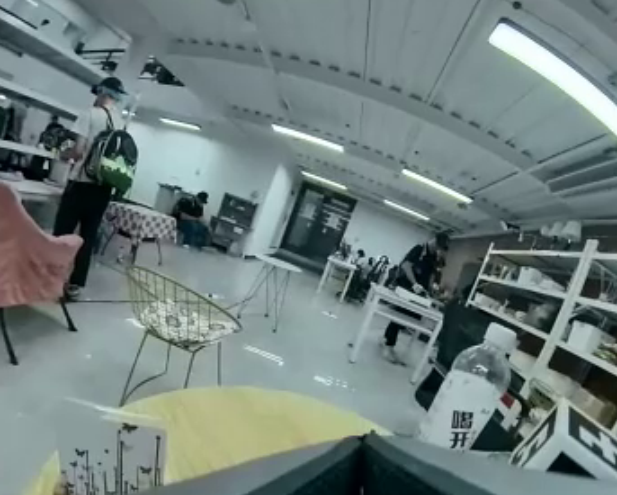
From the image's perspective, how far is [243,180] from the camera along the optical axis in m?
4.98

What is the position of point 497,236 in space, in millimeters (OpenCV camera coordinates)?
(2976, -282, 3750)

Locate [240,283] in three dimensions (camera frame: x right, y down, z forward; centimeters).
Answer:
(-99.2, 50.0, 391.2)

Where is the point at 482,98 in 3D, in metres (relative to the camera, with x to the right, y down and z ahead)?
(1.606, -1.534, 2.234)

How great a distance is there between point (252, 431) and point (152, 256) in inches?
156.56

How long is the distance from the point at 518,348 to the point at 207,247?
5.40m

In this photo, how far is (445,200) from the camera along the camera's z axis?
4.24 m

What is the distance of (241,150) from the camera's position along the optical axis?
495.4cm

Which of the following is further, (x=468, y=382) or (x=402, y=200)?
(x=402, y=200)

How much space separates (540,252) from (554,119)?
140.5cm

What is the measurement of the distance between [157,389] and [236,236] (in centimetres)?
398.0

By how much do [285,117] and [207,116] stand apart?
144.0 centimetres

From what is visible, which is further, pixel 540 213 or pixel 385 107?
pixel 540 213

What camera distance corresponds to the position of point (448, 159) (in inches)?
143.63

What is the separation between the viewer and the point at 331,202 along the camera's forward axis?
4.70m

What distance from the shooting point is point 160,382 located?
136.4cm

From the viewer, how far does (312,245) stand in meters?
4.79

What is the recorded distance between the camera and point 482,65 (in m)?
1.87

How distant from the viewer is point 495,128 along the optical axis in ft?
8.31

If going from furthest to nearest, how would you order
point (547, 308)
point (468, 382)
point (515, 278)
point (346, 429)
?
point (515, 278)
point (547, 308)
point (346, 429)
point (468, 382)

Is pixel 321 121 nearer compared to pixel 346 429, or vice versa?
pixel 346 429

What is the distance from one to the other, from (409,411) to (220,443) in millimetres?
2023

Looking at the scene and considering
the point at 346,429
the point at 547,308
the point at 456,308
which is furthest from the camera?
the point at 547,308
